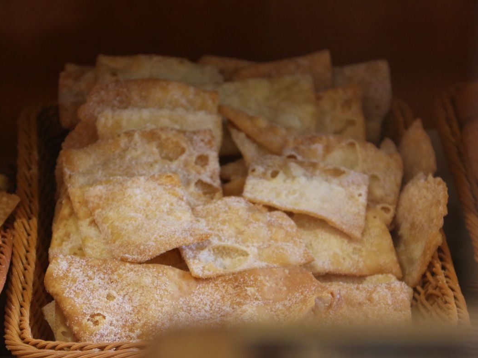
Say the depth of the pile of fried dough at (240, 207). 692 mm
Camera-to-pale yellow pastry at (243, 239) range? 673 mm
